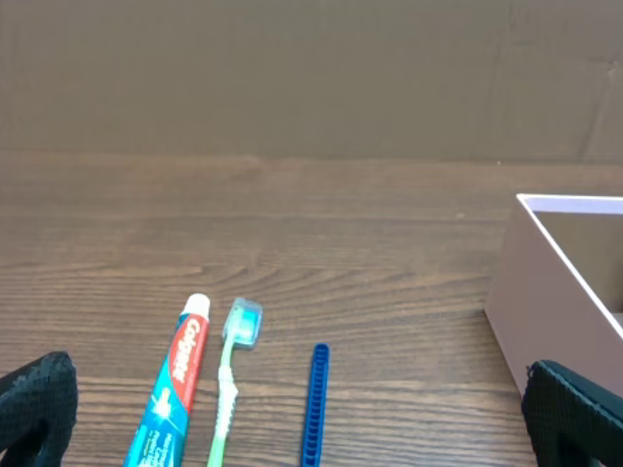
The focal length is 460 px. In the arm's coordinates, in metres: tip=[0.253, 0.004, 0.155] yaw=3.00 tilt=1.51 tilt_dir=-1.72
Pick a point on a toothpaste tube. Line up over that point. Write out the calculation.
Toothpaste tube: pixel (157, 446)
Where the gripper would land: below the image
Error right in the image ≈ -0.074 m
Error up in the image ≈ 0.083 m
Image right, in the arm's axes = (cos(yaw), sin(yaw)) = (cos(3.00), sin(3.00)) = (-0.990, 0.141)
Image up, in the arm's axes = (-sin(yaw), cos(yaw)) = (-0.141, -0.990)
Move = error right × image right + error up × image up = -0.074 × (-0.990, 0.141) + 0.083 × (-0.141, -0.990) = (0.062, -0.093) m
Target = tip + move = (0.253, 0.004) + (0.062, -0.093) = (0.315, -0.089) m
Distance to move = √(0.062² + (-0.093)²) = 0.112 m
Lined up already (within 0.02 m)? 0.112 ≥ 0.02, so no
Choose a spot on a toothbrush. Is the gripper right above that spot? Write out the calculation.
Toothbrush: pixel (244, 316)
Where the gripper would land: below the image
Error right in the image ≈ -0.038 m
Error up in the image ≈ 0.187 m
Image right, in the arm's axes = (cos(yaw), sin(yaw)) = (cos(3.00), sin(3.00)) = (-0.990, 0.141)
Image up, in the arm's axes = (-sin(yaw), cos(yaw)) = (-0.141, -0.990)
Move = error right × image right + error up × image up = -0.038 × (-0.990, 0.141) + 0.187 × (-0.141, -0.990) = (0.011, -0.190) m
Target = tip + move = (0.253, 0.004) + (0.011, -0.190) = (0.264, -0.186) m
Distance to move = √(0.011² + (-0.190)²) = 0.190 m
Lined up (within 0.02 m)? 0.190 ≥ 0.02, so no
